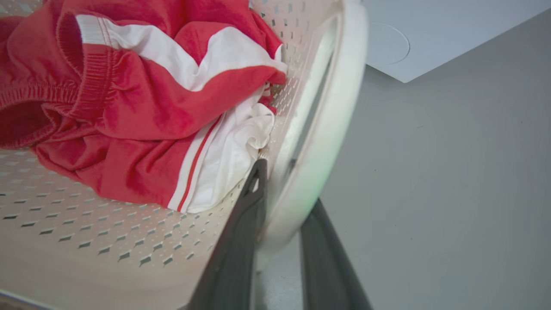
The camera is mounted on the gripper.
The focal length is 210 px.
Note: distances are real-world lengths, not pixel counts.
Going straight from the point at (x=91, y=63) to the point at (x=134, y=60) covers 3.0 centimeters.
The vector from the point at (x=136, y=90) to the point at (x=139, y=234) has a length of 11.5 centimeters.
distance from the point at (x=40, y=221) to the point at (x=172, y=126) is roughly 11.3 centimeters
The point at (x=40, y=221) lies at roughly 14.3 centimeters from the camera.
